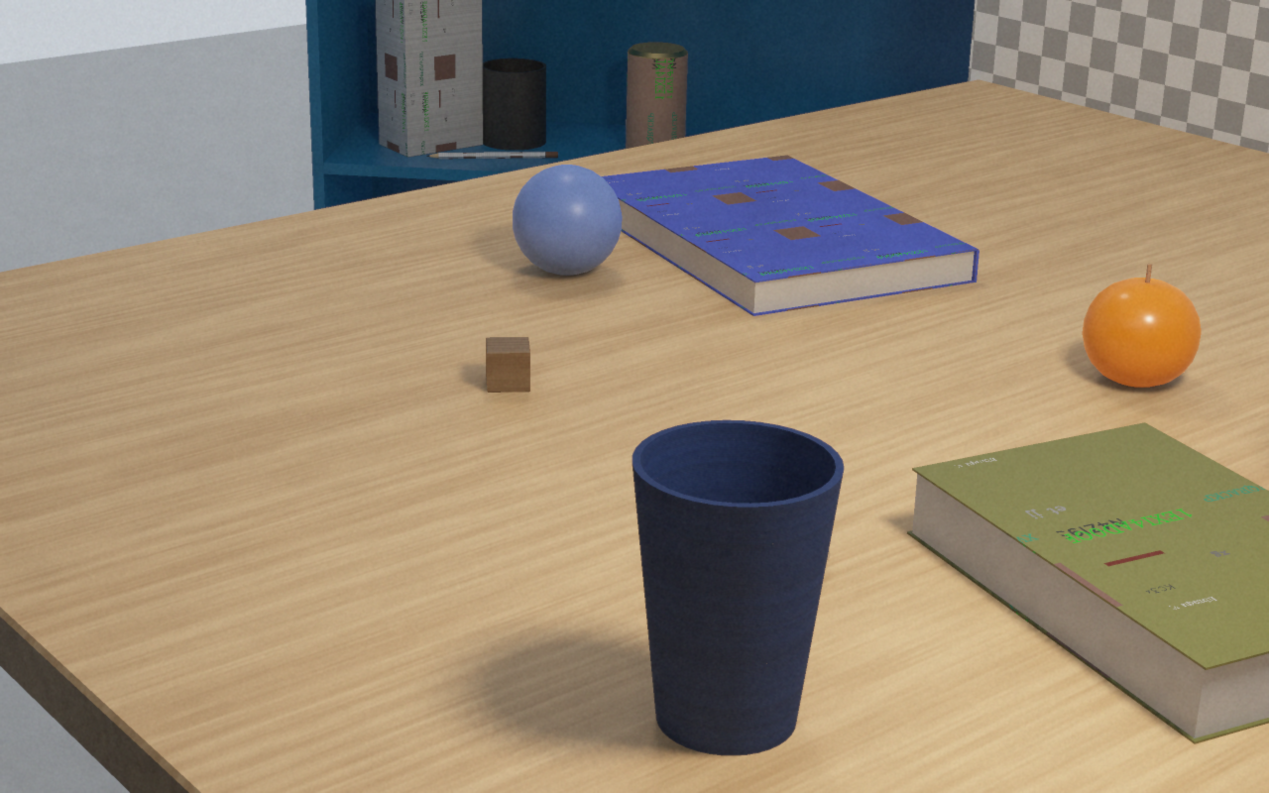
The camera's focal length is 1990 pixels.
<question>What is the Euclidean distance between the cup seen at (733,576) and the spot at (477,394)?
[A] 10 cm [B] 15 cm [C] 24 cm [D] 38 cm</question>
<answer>[D] 38 cm</answer>
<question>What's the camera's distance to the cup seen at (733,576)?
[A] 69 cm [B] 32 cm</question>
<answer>[A] 69 cm</answer>
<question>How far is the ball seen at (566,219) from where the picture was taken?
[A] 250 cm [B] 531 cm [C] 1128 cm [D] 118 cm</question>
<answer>[D] 118 cm</answer>
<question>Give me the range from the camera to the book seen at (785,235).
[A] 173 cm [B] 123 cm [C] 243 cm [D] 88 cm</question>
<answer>[B] 123 cm</answer>
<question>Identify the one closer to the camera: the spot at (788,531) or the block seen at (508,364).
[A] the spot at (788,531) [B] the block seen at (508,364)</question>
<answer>[A] the spot at (788,531)</answer>
